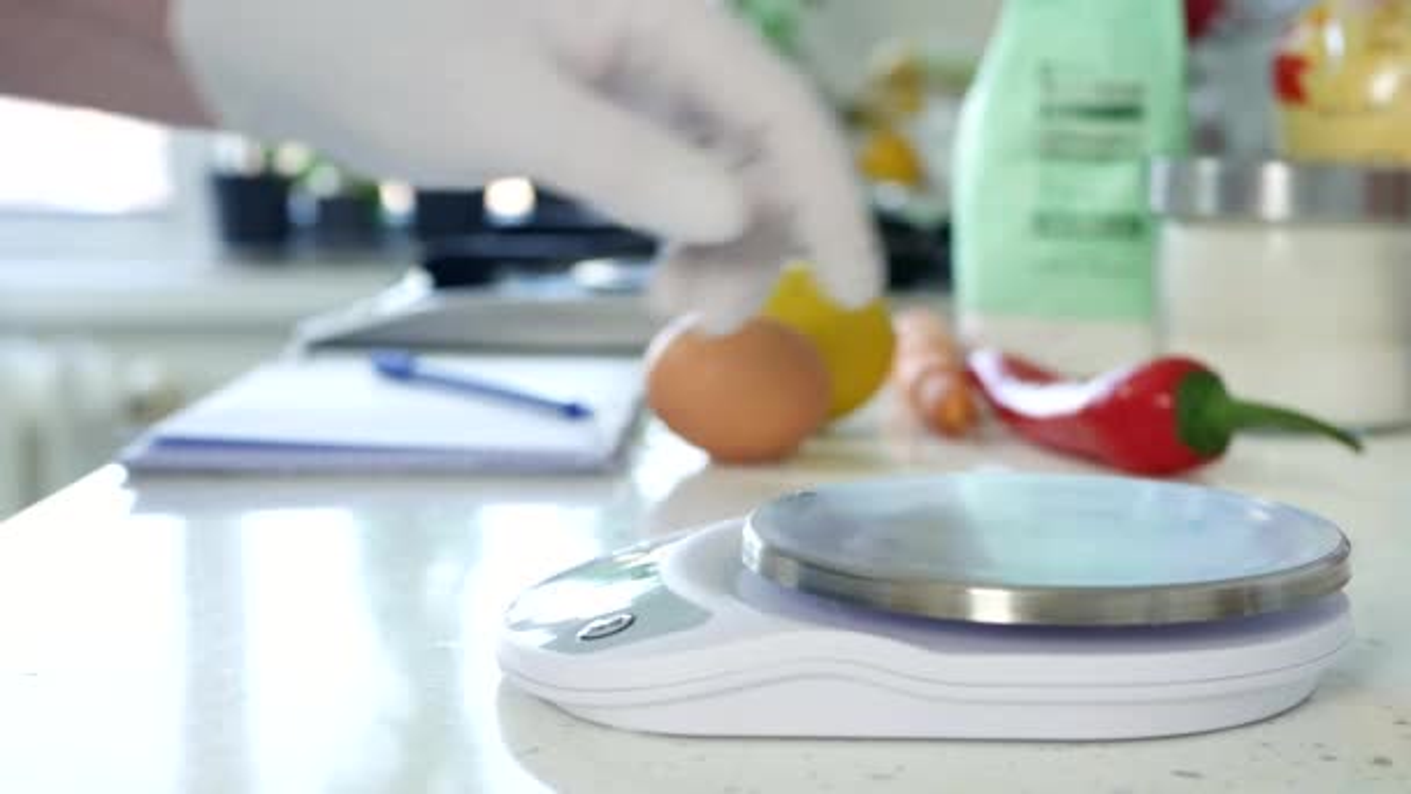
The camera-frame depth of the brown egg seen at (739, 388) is 37 inches.
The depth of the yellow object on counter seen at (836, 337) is 40 inches.
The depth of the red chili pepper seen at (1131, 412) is 36 inches.
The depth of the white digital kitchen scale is 26 inches.
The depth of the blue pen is 42 inches.
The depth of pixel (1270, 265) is 39 inches.
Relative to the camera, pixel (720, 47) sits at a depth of 33 inches.
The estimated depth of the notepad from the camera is 39 inches.
